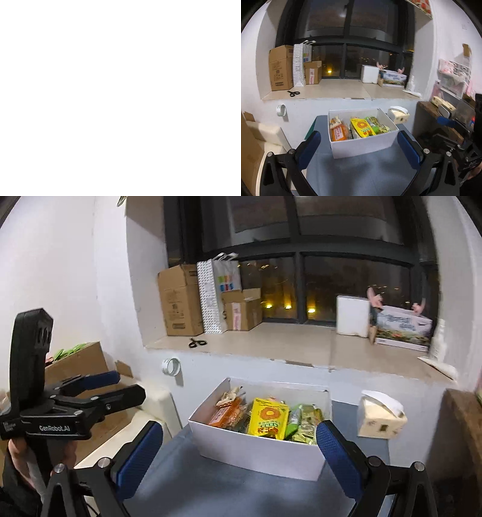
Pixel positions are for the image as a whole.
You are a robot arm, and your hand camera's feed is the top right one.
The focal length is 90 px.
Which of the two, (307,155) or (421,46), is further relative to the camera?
(421,46)

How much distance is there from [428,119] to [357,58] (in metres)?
1.139

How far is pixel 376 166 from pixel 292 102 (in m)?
0.620

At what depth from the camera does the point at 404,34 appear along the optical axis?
852mm

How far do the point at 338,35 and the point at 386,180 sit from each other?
4.079ft

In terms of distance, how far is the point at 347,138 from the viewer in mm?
346

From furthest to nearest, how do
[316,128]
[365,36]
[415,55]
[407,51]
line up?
1. [407,51]
2. [365,36]
3. [415,55]
4. [316,128]

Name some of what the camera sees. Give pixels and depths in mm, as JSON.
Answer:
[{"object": "orange packet", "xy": [338, 133], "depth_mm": 358}, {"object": "tissue box", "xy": [398, 116], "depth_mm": 548}, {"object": "grey tabletop", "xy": [361, 173], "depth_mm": 286}]

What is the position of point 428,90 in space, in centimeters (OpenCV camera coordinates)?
(66.2, -13.3, 70.6)

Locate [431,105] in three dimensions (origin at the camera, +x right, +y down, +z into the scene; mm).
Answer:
(658, 10, 666)

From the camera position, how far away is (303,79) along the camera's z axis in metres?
0.696

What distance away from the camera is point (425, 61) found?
2.158ft

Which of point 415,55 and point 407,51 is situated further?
point 407,51

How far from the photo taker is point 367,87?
0.834 m

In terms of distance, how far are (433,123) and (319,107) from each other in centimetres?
143.1

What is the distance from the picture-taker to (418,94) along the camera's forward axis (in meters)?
0.766

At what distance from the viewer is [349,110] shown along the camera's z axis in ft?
1.568

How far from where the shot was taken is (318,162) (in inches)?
11.71
